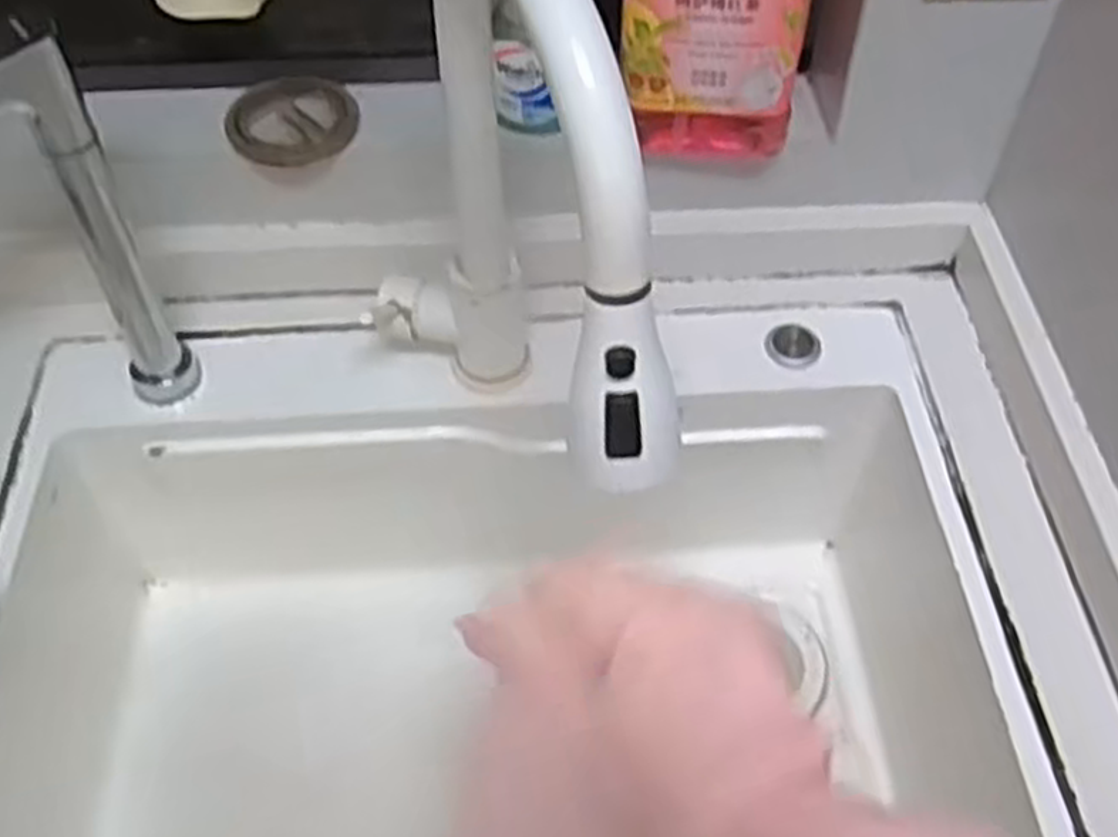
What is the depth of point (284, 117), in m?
0.700
